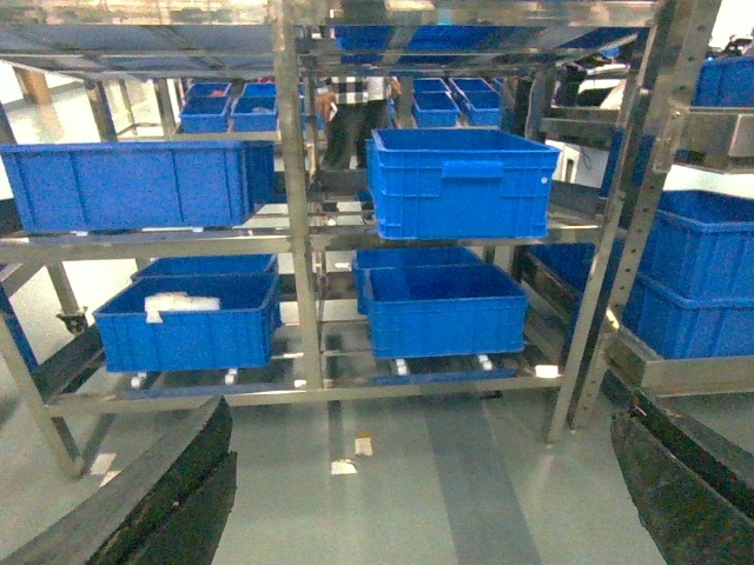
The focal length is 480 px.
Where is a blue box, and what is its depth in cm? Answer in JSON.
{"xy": [467, 308], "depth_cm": 124.6}
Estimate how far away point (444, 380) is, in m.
1.215
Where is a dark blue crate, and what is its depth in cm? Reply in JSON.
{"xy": [229, 338], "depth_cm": 121.4}
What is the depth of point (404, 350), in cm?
128.4
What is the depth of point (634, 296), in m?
1.252
